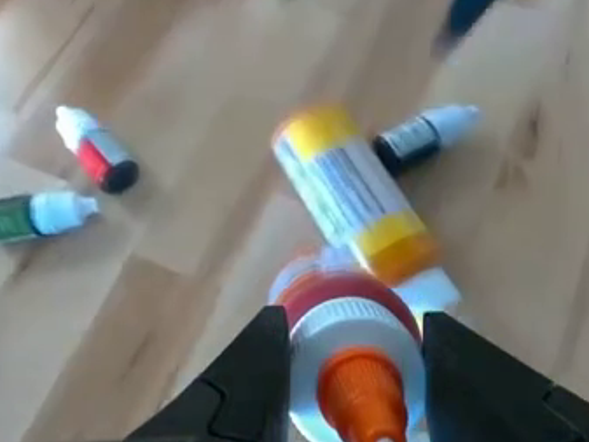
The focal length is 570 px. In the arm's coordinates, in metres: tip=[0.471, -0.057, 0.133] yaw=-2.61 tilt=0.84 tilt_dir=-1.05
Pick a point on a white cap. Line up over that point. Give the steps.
White cap: at (63, 210)
Going straight down, the gripper lands at: (374, 342)
Gap right in the picture: about -0.118 m
Gap up in the picture: about 0.088 m
Picture right, in the arm's axes = (cos(yaw), sin(yaw)) = (cos(-2.61), sin(-2.61)) = (-0.862, -0.507)
Picture up, in the arm's axes = (-sin(yaw), cos(yaw)) = (0.507, -0.862)
Move = gap right * picture right + gap up * picture up = -0.118 * (-0.862, -0.507) + 0.088 * (0.507, -0.862) = (0.146, -0.016) m
Target = tip + move = (0.471, -0.057) + (0.146, -0.016) = (0.617, -0.073) m
Distance to move = sqrt(0.146^2 + (-0.016)^2) = 0.147 m
Lined up before moving (within 0.02 m)? 0.147 >= 0.02, so no
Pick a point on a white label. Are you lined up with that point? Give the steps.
White label: at (343, 184)
Going straight down, the gripper lands at: (374, 342)
Gap right in the picture: about -0.002 m
Gap up in the picture: about 0.086 m
Picture right, in the arm's axes = (cos(yaw), sin(yaw)) = (cos(-2.61), sin(-2.61)) = (-0.862, -0.507)
Picture up, in the arm's axes = (-sin(yaw), cos(yaw)) = (0.507, -0.862)
Move = gap right * picture right + gap up * picture up = -0.002 * (-0.862, -0.507) + 0.086 * (0.507, -0.862) = (0.045, -0.073) m
Target = tip + move = (0.471, -0.057) + (0.045, -0.073) = (0.516, -0.130) m
Distance to move = sqrt(0.045^2 + (-0.073)^2) = 0.086 m
Lined up (within 0.02 m)? 0.086 >= 0.02, so no
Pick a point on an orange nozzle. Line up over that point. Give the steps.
Orange nozzle: at (362, 406)
Going straight down, the gripper lands at: (374, 342)
Gap right in the picture: about -0.003 m
Gap up in the picture: about -0.015 m
Picture right, in the arm's axes = (cos(yaw), sin(yaw)) = (cos(-2.61), sin(-2.61)) = (-0.862, -0.507)
Picture up, in the arm's axes = (-sin(yaw), cos(yaw)) = (0.507, -0.862)
Move = gap right * picture right + gap up * picture up = -0.003 * (-0.862, -0.507) + (-0.015) * (0.507, -0.862) = (-0.005, 0.014) m
Target = tip + move = (0.471, -0.057) + (-0.005, 0.014) = (0.466, -0.043) m
Distance to move = sqrt((-0.005)^2 + 0.014^2) = 0.015 m
Lined up before moving (within 0.02 m)? 0.015 < 0.02, so yes
